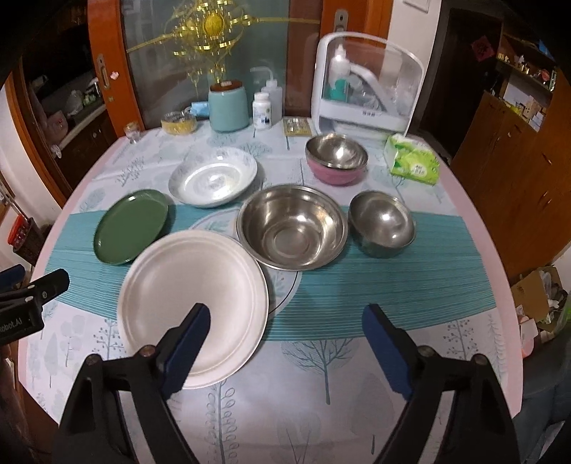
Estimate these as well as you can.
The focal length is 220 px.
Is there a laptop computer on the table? No, there is not.
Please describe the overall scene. A table with a patterned covering holds several metal bowls, white dishes, a green dish and assorted containers. Dark gripper fingers are visible along the lower part of the view. Wooden furniture and shelves surround the table.
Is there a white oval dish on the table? Yes, a white oval dish is on the table.
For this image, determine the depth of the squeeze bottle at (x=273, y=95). 49.4 cm
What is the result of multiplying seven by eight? Fifty-six.
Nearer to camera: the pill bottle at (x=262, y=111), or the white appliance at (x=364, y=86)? The white appliance
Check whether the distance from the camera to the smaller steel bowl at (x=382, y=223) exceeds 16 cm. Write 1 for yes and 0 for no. 1
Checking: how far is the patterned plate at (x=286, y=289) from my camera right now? 29.2 cm
